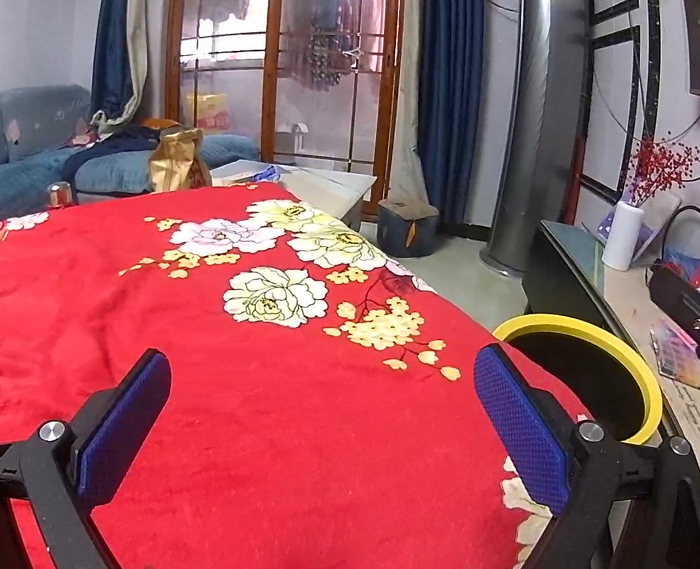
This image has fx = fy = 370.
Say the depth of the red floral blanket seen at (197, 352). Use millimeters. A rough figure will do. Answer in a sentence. It's roughly 301 millimeters from the lens.
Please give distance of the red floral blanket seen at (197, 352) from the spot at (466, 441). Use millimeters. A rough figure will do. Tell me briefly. Best guess: 228 millimeters.
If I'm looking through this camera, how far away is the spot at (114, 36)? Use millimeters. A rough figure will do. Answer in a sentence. I'd estimate 1778 millimeters.
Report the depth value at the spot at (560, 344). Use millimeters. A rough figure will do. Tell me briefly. Somewhere near 513 millimeters.
